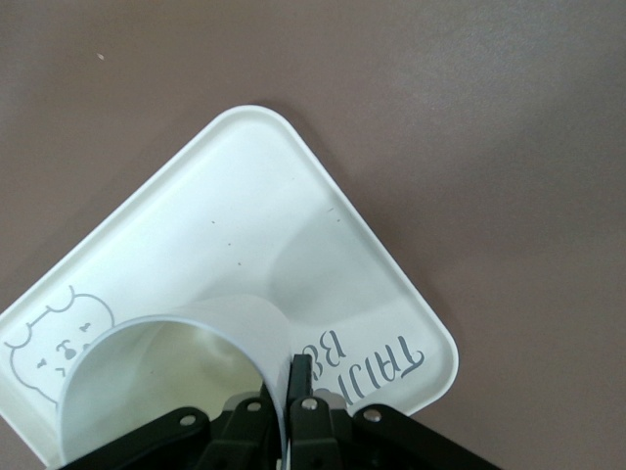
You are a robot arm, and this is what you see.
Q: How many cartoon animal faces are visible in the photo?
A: There is one cartoon animal face visible.
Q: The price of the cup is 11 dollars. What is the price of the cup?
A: The cup's price is 11 dollars.
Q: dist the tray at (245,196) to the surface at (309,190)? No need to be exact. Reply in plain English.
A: Looks like 4 cm.
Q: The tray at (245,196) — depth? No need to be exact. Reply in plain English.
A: 24 cm or so.
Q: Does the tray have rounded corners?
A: Yes, the tray's corners are rounded.
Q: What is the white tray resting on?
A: A brown surface.
